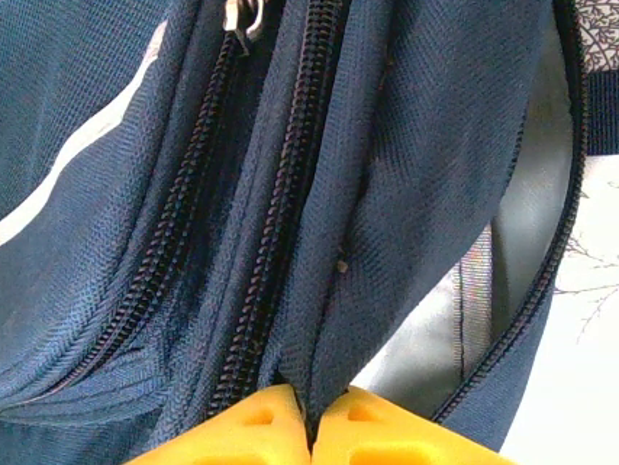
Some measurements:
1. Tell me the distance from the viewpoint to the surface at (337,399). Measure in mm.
The depth is 86 mm.
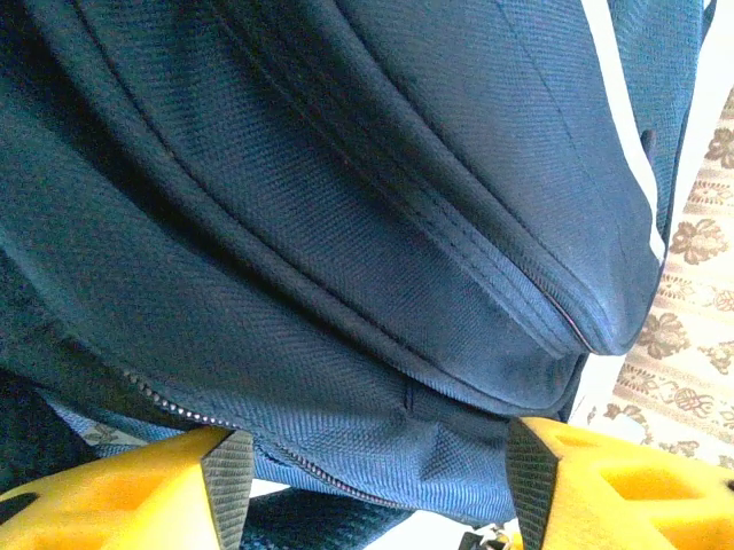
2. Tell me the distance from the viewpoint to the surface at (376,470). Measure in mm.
The depth is 97 mm.
